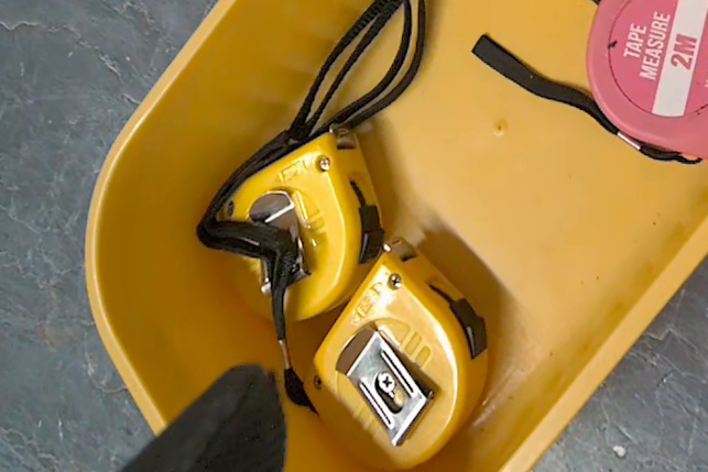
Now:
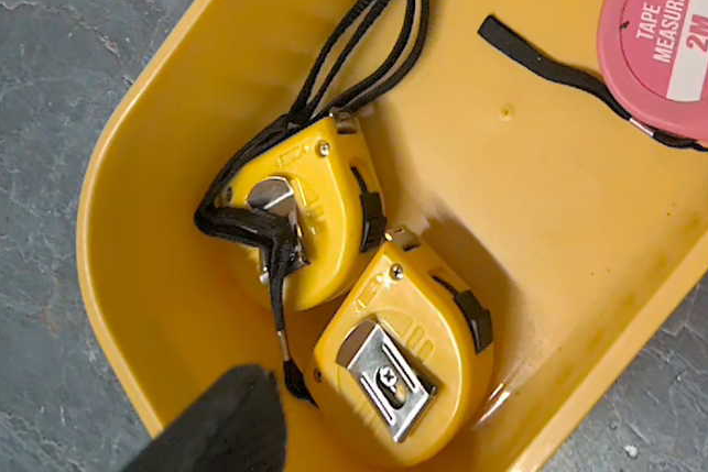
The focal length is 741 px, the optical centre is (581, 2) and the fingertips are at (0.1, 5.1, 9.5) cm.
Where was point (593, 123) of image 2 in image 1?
[582, 138]
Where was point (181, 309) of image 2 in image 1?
[183, 318]
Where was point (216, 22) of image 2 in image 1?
[222, 42]
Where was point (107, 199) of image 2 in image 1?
[114, 212]
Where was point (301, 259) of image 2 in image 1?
[302, 270]
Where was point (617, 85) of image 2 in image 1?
[605, 101]
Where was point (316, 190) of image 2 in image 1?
[316, 204]
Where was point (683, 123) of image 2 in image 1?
[668, 137]
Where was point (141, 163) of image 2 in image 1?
[147, 178]
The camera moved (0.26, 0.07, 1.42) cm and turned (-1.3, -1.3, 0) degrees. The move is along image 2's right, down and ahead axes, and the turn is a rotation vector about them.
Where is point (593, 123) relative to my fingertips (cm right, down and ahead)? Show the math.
Same point in image 1: (582, 138)
Lens distortion: small
Corrected for the turn = (582, 138) rotated by (1.3, 1.3, 0) degrees = (599, 121)
Disparity in x = 599 - 593 = 6 px, too small to triangulate
Estimated depth ≈ 25.6 cm
Right of the camera ≈ 0.4 cm
Down from the camera ≈ 3.9 cm
From the fingertips = (right, down, depth) - fingertips = (0.4, 3.9, 25.6) - (0.1, 5.1, 9.5) = (0.3, -1.2, 16.1) cm
Between the fingers? no
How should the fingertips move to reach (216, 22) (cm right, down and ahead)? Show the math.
Same point in image 1: (222, 42)
Lens distortion: small
Corrected for the turn = (222, 42) rotated by (1.3, 1.3, 0) degrees = (243, 25)
Disparity in x = 243 - 216 = 27 px
Pixels from centre = 243 - 581 = -338 px
Depth = (focal length × move right - pixels from centre × move ahead) / disparity = (741 × 0.26 - (-338) × 1.42) / 27 = (192.66 - (-479.96)) / 27 = 672.62 / 27 = 24.9 cm
Right of the camera = (x - centre x) × depth / focal length = (216 - 581) × 24.9 / 741 = -12.3 cm
Down from the camera = (y - centre y) × depth / focal length = (22 - 2) × 24.9 / 741 = 0.7 cm
From the fingertips = (right, down, depth) - fingertips = (-12.3, 0.7, 24.9) - (0.1, 5.1, 9.5) = (-12.4, -4.4, 15.4) cm
Between the fingers? no
